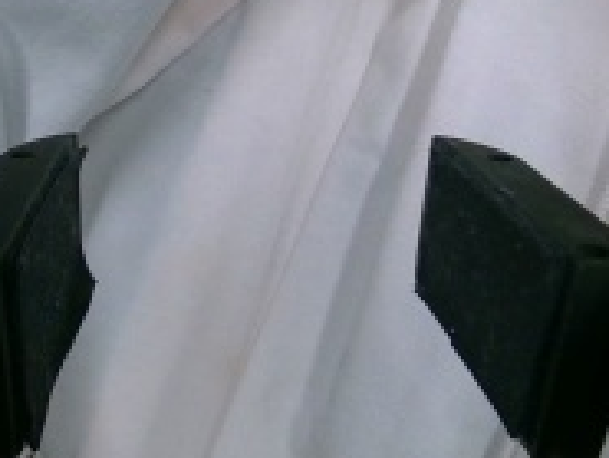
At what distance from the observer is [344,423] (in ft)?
0.642

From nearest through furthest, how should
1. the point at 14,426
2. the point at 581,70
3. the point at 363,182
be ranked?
the point at 14,426
the point at 581,70
the point at 363,182

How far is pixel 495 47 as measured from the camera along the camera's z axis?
19.4 centimetres

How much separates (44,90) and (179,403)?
3.97 inches

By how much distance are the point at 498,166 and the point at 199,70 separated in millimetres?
144

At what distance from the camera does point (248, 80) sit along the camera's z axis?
0.739ft

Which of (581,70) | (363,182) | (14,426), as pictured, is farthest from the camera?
(363,182)

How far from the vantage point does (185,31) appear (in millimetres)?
225

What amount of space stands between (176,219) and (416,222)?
7.5 centimetres

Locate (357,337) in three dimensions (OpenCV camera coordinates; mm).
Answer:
(13, 29, 195)

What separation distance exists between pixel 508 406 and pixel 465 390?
3.83 inches

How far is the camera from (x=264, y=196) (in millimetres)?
221

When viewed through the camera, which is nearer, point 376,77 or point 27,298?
point 27,298

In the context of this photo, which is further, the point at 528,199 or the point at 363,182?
the point at 363,182

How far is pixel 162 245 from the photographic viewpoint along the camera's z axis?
22.1 cm

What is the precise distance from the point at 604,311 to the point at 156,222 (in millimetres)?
161

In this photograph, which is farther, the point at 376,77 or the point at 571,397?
the point at 376,77

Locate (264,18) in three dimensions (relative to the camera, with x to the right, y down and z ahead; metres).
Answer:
(-0.013, -0.068, 0.227)

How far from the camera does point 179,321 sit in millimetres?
219

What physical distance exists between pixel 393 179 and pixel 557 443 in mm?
117

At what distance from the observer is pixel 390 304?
192 millimetres

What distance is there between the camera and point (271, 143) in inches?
8.77

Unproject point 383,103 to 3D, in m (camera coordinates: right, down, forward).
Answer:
(0.022, -0.037, 0.213)
